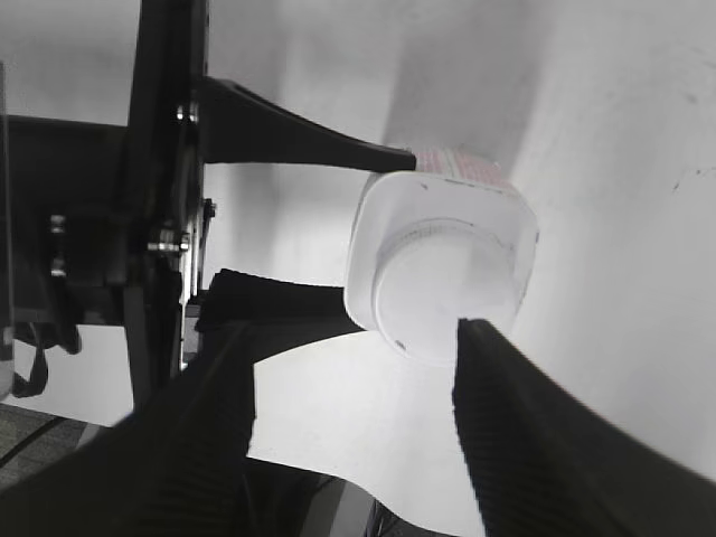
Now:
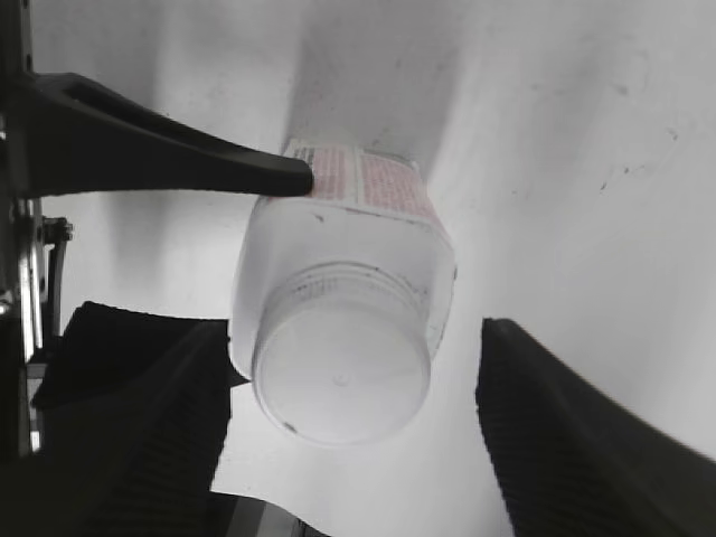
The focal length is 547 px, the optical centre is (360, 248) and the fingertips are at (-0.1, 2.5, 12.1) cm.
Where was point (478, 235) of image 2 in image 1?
[555, 234]
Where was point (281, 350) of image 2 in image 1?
[396, 280]
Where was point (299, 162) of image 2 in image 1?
[403, 149]
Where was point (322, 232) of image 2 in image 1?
[427, 196]
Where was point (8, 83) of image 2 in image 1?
[195, 80]
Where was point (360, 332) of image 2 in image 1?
[461, 265]
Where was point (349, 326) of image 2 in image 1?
[451, 260]
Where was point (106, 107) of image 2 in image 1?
[260, 98]
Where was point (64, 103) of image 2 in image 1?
[236, 92]
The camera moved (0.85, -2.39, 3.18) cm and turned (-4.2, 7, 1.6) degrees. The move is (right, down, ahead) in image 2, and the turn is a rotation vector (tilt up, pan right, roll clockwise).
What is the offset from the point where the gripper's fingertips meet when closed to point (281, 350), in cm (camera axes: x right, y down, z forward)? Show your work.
Same point in image 1: (396, 280)
Lens distortion: small
Without the rotation = (396, 280) rotated by (4.2, -7, -1.6) degrees = (329, 240)
Shift in y = 240 − 350 = -110 px
Pixels from centre = 240 − 248 = -8 px
Depth = (focal length × move down − pixels from centre × move ahead) / shift = (547 × (-2.39) − (-8) × 3.18) / (-110) = (-1307.33 − (-25.44)) / (-110) = -1281.89 / (-110) = 11.7 cm
Right of the camera = (x − centre x) × depth / focal length = (281 − 360) × 11.7 / 547 = -1.7 cm
Down from the camera = (y − centre y) × depth / focal length = (350 − 248) × 11.7 / 547 = 2.2 cm
From the fingertips = (right, down, depth) − fingertips = (-1.7, 2.2, 11.7) − (-0.1, 2.5, 12.1) = (-1.6, -0.3, -0.4) cm
Is that point where the fingertips would close? yes
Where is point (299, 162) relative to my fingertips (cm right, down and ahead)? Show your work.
Same point in image 1: (403, 149)
Lens distortion: small
Without the rotation = (403, 149) rotated by (4.2, -7, -1.6) degrees = (333, 107)
Shift in y = 107 − 162 = -55 px
Pixels from centre = 107 − 248 = -141 px
Depth = (focal length × move down − pixels from centre × move ahead) / shift = (547 × (-2.39) − (-141) × 3.18) / (-55) = (-1307.33 − (-448.38)) / (-55) = -858.95 / (-55) = 15.6 cm
Right of the camera = (x − centre x) × depth / focal length = (299 − 360) × 15.6 / 547 = -1.7 cm
Down from the camera = (y − centre y) × depth / focal length = (162 − 248) × 15.6 / 547 = -2.5 cm
From the fingertips = (right, down, depth) − fingertips = (-1.7, -2.5, 15.6) − (-0.1, 2.5, 12.1) = (-1.6, -5.0, 3.5) cm
Is that point where the fingertips would close? no
